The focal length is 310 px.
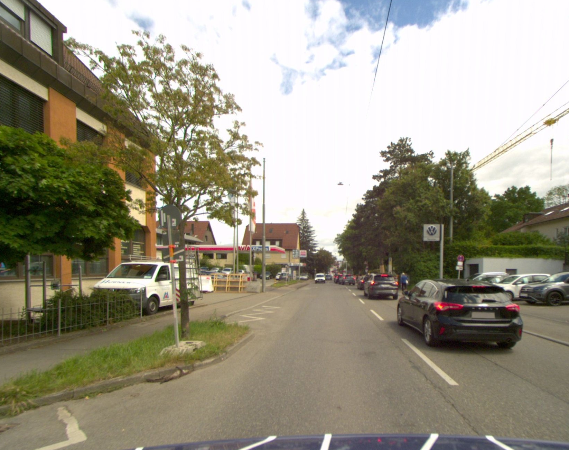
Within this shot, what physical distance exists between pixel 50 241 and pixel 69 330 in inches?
97.6

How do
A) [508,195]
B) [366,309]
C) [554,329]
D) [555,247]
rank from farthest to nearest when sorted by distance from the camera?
[508,195], [555,247], [366,309], [554,329]

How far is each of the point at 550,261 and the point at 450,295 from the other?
2454cm

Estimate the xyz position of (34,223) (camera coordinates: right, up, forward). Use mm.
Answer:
(-4525, -53, 6635)

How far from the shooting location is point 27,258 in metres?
6.33

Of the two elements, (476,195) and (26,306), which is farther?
(476,195)

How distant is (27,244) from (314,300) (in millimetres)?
15069

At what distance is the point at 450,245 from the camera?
27.2m

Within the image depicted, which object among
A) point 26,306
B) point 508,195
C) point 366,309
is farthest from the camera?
point 508,195

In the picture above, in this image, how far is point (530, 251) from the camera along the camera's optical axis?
1003 inches

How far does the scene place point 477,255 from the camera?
26165mm

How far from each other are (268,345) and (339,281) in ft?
149

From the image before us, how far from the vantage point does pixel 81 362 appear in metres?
5.49

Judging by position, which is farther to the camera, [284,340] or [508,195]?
[508,195]

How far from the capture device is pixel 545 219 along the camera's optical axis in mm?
33731

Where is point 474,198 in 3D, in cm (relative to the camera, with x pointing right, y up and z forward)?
(1758, 246, 2754)

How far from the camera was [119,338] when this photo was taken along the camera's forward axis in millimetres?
8213

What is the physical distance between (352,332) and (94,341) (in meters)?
6.35

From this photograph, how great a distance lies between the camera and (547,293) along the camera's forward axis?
39.6 ft

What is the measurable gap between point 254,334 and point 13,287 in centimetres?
664

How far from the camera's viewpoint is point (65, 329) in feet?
25.3

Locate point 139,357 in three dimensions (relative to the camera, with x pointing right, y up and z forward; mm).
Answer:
(-2431, -2261, 5474)

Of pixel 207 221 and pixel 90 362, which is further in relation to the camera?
pixel 207 221
